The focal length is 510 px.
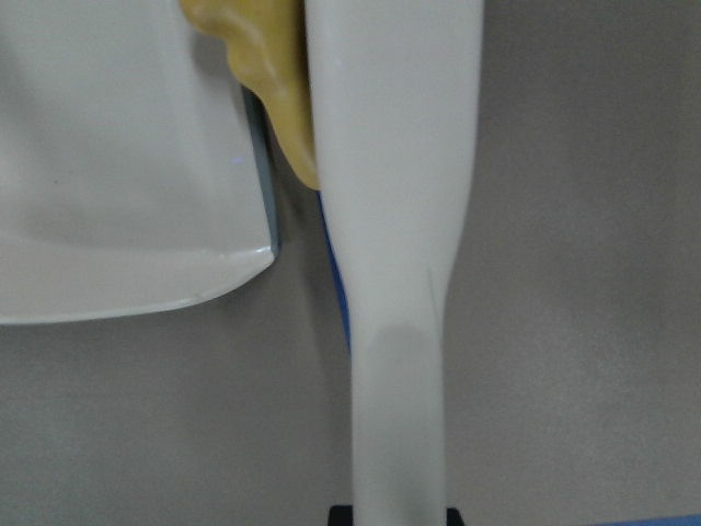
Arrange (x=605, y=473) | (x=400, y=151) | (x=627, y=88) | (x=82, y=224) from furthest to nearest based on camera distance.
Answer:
(x=605, y=473) → (x=82, y=224) → (x=627, y=88) → (x=400, y=151)

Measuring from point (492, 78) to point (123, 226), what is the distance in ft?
0.487

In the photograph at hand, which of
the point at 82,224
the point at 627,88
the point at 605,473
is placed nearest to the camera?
the point at 627,88

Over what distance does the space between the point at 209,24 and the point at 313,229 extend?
8.1cm

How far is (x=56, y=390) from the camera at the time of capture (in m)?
0.229

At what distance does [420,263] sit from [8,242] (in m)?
0.179

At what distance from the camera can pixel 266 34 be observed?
138 millimetres

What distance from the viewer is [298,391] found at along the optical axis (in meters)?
0.221

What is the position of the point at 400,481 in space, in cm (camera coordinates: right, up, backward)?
(1.1, -5.0, -11.4)

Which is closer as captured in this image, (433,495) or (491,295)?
(433,495)

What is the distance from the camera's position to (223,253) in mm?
196

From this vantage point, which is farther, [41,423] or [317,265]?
[41,423]

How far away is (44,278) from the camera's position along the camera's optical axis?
19.8 centimetres

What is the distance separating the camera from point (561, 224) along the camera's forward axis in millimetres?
189

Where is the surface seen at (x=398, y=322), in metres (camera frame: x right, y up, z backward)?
(0.010, -0.014, -0.113)

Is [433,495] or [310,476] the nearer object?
[433,495]

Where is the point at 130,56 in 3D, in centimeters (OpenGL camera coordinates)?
(-7.7, 7.2, -17.7)

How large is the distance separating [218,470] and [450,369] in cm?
12.0

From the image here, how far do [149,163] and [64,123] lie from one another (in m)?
0.034

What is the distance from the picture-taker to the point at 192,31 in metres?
0.170

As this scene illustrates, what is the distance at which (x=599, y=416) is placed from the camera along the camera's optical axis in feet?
0.709

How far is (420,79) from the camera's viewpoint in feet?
0.359

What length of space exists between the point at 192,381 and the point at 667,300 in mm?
199
